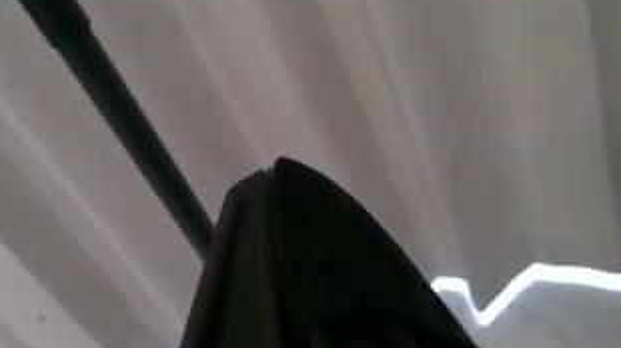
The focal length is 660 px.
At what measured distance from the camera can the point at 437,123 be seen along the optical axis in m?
1.020

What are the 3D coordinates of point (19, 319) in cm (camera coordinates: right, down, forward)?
(-54.1, 27.0, 113.2)

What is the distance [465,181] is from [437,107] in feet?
0.578

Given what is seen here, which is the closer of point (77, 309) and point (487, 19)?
point (487, 19)

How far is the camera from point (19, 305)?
1125 millimetres

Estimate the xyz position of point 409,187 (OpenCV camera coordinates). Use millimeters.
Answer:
(160, 23, 1121)

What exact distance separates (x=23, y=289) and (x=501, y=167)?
0.850m

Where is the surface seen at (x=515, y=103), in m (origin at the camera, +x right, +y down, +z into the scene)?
(0.298, -0.103, 1.021)

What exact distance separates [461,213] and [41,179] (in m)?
0.706

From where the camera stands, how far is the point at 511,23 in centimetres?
91.7

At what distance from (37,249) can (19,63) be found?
36.9 centimetres

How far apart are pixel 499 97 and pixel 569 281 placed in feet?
1.592

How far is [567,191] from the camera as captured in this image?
117.9cm

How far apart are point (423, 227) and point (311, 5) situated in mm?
502

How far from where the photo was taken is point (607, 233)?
1277mm

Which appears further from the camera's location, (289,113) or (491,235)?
(491,235)

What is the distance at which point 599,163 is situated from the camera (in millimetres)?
1141

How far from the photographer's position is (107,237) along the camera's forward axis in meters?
1.072

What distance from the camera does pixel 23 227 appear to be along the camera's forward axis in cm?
102.3

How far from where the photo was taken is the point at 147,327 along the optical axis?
4.034ft

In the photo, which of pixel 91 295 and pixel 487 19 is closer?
pixel 487 19
